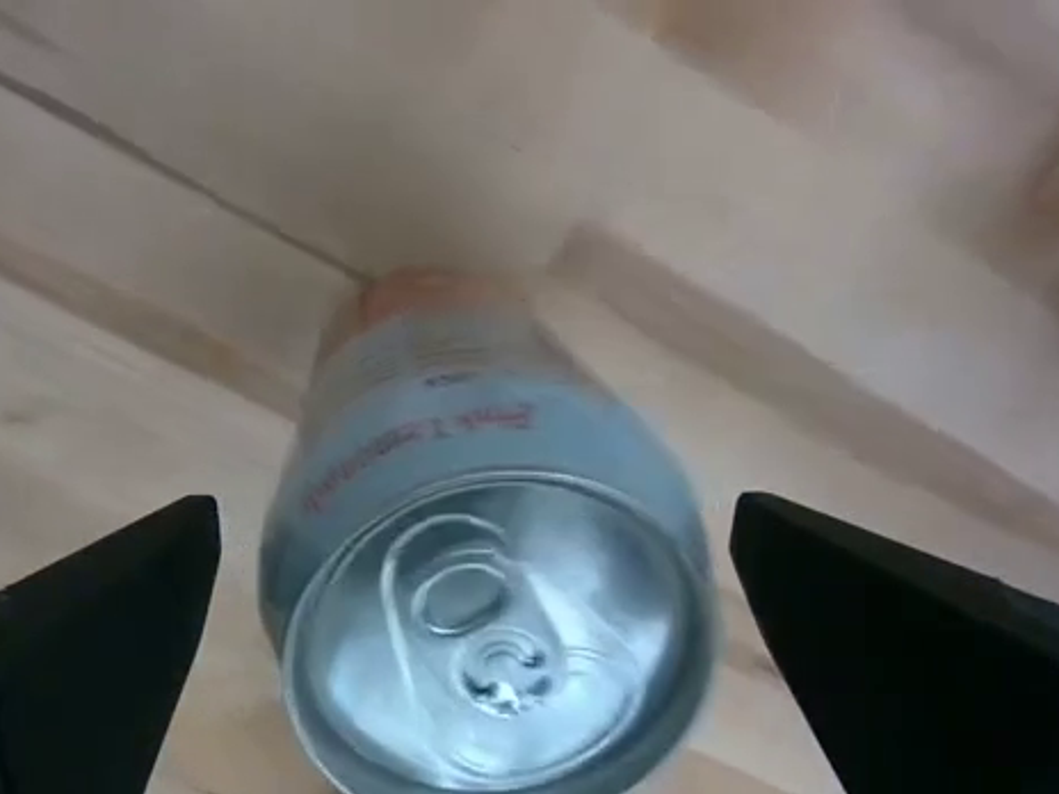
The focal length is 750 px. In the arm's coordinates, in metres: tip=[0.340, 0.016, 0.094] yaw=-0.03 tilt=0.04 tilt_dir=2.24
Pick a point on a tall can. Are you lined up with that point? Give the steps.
Tall can: pixel (489, 612)
Going straight down, the gripper lands at: (495, 533)
Offset right in the image: about -0.002 m
Offset up in the image: about -0.002 m
Image right, in the arm's axes = (cos(yaw), sin(yaw)) = (cos(-0.03), sin(-0.03)) = (1.000, -0.030)
Image up, in the arm's axes = (-sin(yaw), cos(yaw)) = (0.030, 1.000)
Move = offset right * image right + offset up * image up = -0.002 * (1.000, -0.030) + (-0.002) * (0.030, 1.000) = (-0.002, -0.002) m
Goal = tip + move = (0.340, 0.016) + (-0.002, -0.002) = (0.338, 0.014) m
Distance to move = sqrt((-0.002)^2 + (-0.002)^2) = 0.003 m
Lined up (within 0.02 m)? 0.003 < 0.02, so yes
